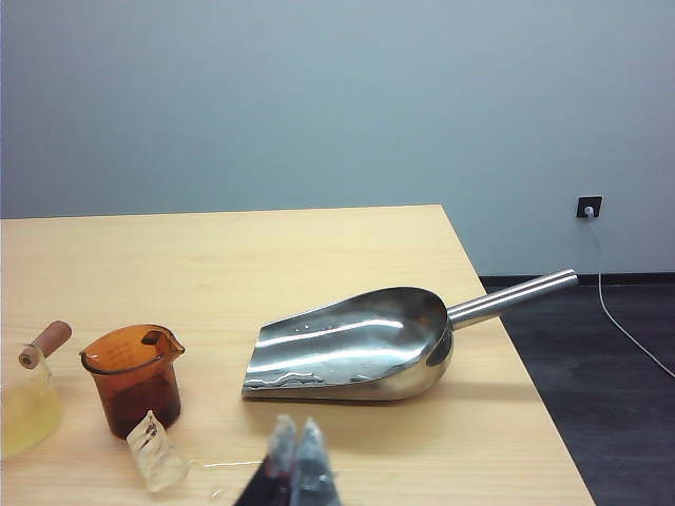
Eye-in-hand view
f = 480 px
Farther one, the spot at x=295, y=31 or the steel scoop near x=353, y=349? The spot at x=295, y=31
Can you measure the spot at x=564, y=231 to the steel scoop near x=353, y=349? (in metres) 1.79 meters
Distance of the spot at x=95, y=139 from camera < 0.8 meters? No
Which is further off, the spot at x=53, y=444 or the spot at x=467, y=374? The spot at x=467, y=374
